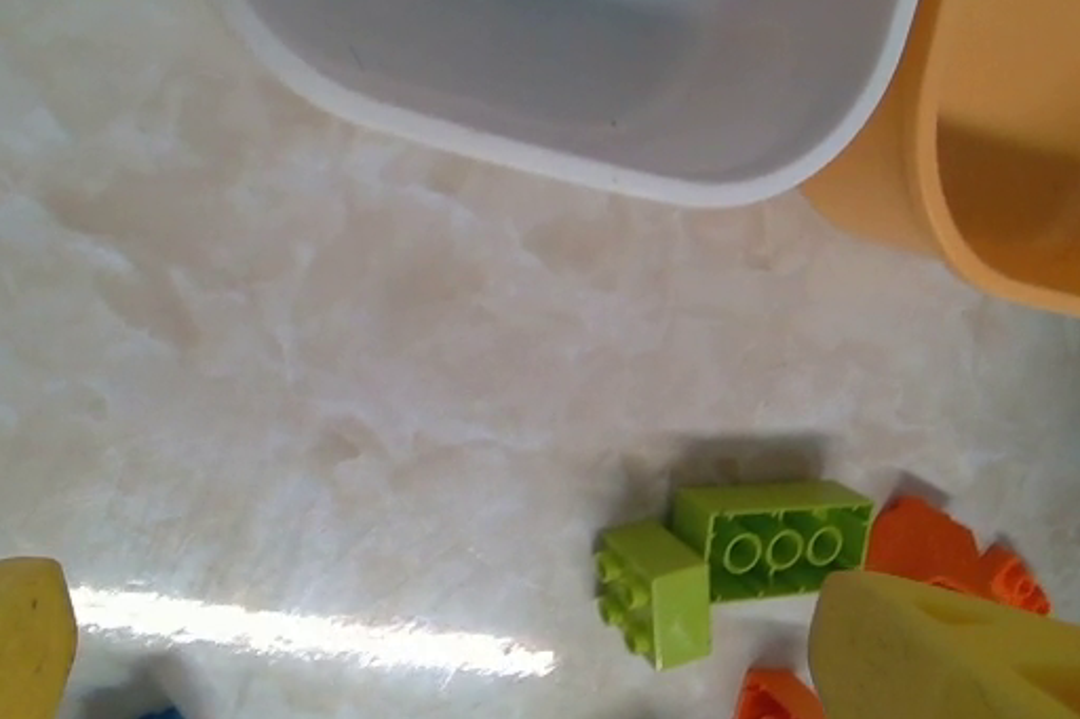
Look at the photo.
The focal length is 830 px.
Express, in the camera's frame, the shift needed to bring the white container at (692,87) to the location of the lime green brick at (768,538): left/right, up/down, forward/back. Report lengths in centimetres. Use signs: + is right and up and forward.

(+3.2, -13.6, +2.6)

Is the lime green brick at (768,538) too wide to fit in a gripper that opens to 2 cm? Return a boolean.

true

